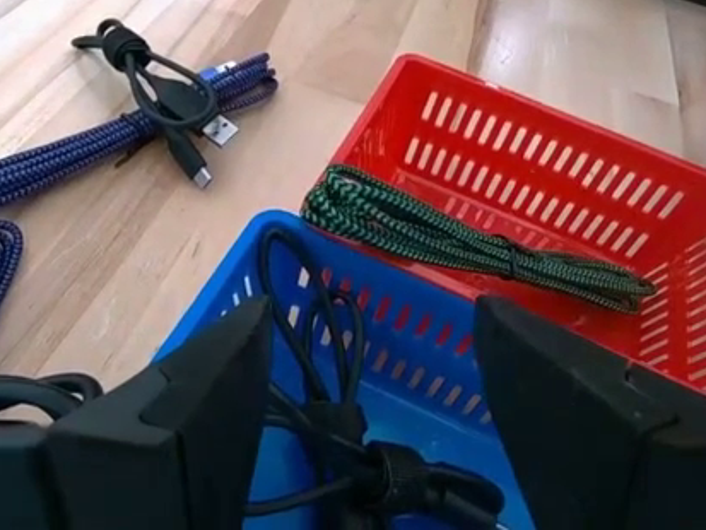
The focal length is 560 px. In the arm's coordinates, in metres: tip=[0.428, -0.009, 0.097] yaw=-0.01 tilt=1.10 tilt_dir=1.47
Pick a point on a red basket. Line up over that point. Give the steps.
Red basket: pixel (541, 178)
Going straight down, the gripper lands at: (322, 449)
Offset right in the picture: about 0.099 m
Offset up in the picture: about 0.126 m
Picture right, in the arm's axes = (cos(yaw), sin(yaw)) = (cos(-0.01), sin(-0.01)) = (1.000, -0.010)
Picture up, in the arm's axes = (-sin(yaw), cos(yaw)) = (0.010, 1.000)
Move = offset right * picture right + offset up * picture up = 0.099 * (1.000, -0.010) + 0.126 * (0.010, 1.000) = (0.100, 0.125) m
Goal = tip + move = (0.428, -0.009) + (0.100, 0.125) = (0.528, 0.116) m
Distance to move = sqrt(0.100^2 + 0.125^2) = 0.160 m
Lined up already (within 0.02 m)? 0.160 >= 0.02, so no
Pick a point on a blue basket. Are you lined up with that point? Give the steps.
Blue basket: pixel (428, 412)
Going straight down, the gripper lands at: (322, 449)
Offset right in the picture: about 0.045 m
Offset up in the picture: about 0.028 m
Picture right, in the arm's axes = (cos(yaw), sin(yaw)) = (cos(-0.01), sin(-0.01)) = (1.000, -0.010)
Picture up, in the arm's axes = (-sin(yaw), cos(yaw)) = (0.010, 1.000)
Move = offset right * picture right + offset up * picture up = 0.045 * (1.000, -0.010) + 0.028 * (0.010, 1.000) = (0.045, 0.028) m
Goal = tip + move = (0.428, -0.009) + (0.045, 0.028) = (0.473, 0.019) m
Distance to move = sqrt(0.045^2 + 0.028^2) = 0.053 m
Lined up (within 0.02 m)? 0.053 >= 0.02, so no
